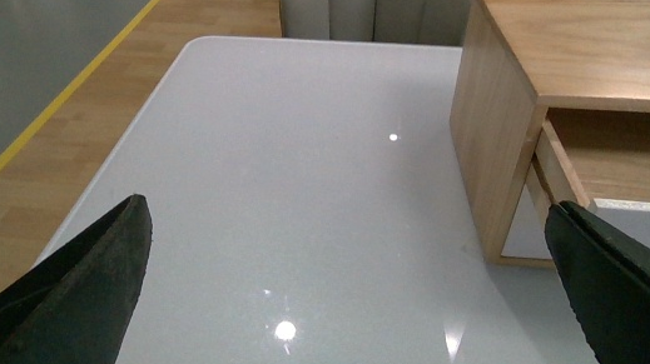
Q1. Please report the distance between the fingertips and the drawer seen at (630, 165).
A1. 43.2 centimeters.

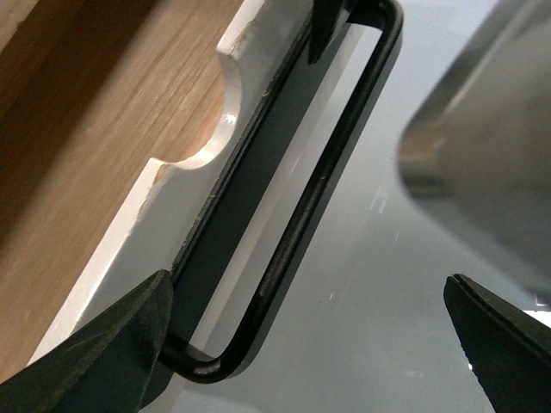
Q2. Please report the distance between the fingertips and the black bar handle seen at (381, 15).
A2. 11.4 centimeters.

